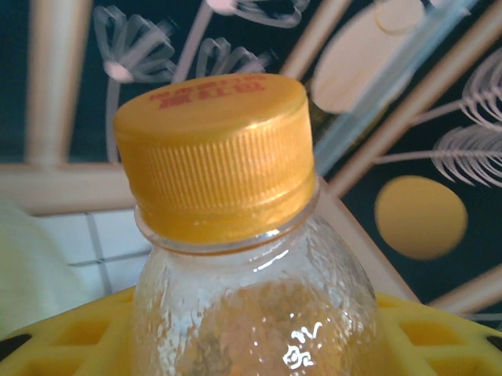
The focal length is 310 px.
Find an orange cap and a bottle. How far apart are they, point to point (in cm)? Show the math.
Orange cap: pixel (215, 148), depth ≈ 5.8 cm
Bottle: pixel (252, 289), depth ≈ 6.5 cm
Difference across the image ≈ 3.0 cm
Depth difference = 6.5 − 5.8 = 0.7 cm
Total distance = √(difference across the image² + depth difference²) = √(3.0² + 0.7²) = 3.1 cm
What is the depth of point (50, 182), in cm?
47.0
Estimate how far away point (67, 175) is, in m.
0.476
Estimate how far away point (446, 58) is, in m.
0.594
